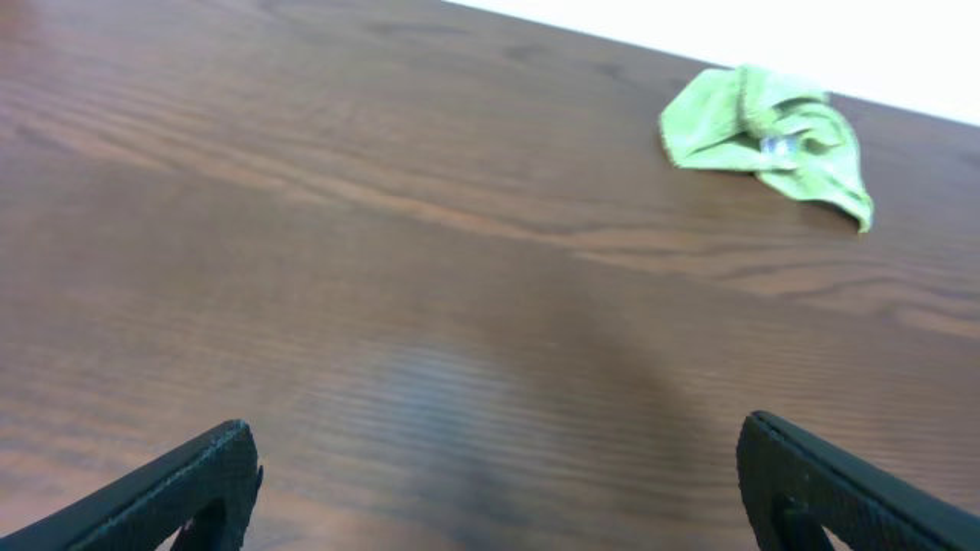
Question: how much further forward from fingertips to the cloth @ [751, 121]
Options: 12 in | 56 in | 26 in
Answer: 12 in

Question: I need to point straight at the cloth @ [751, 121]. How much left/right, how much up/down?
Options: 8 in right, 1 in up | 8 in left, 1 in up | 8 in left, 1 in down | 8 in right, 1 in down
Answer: 8 in right, 1 in up

